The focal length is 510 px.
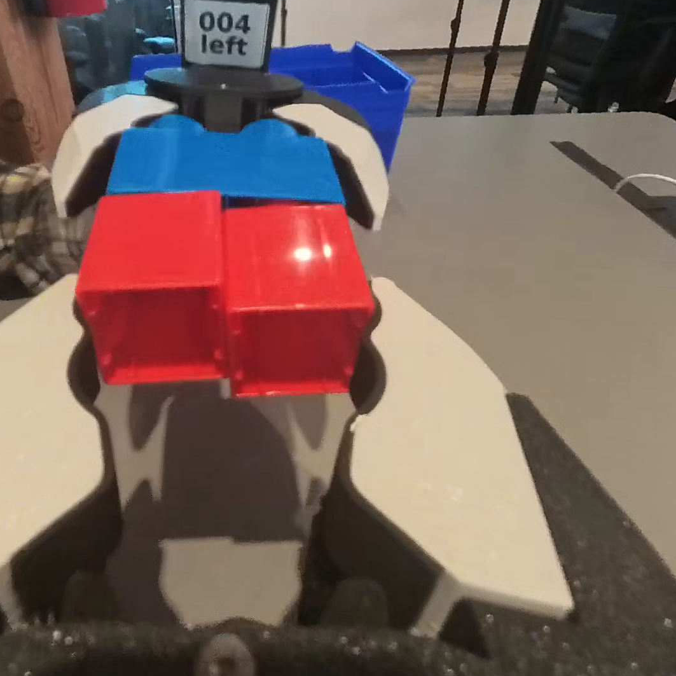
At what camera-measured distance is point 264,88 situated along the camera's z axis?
214mm

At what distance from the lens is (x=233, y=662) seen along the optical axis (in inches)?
2.03

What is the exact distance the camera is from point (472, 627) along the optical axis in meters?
0.064

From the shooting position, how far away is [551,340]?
1.188 ft

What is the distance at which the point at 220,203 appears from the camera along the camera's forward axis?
122mm

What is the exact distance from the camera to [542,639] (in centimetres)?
6.4

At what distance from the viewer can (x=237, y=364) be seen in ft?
0.361

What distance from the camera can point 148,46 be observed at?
2.491 metres
